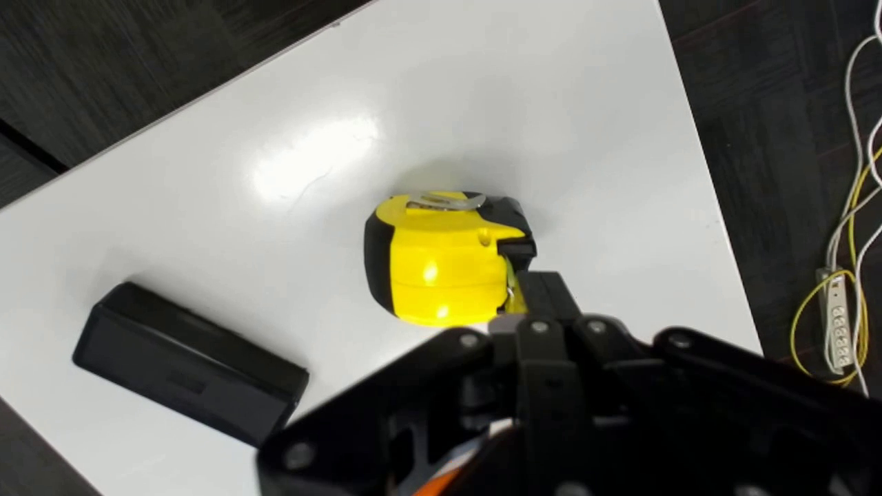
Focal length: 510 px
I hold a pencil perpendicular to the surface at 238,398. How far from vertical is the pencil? 5°
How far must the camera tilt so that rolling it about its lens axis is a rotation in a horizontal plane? 24°
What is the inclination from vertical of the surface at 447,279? 86°
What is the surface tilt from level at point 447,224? 81°
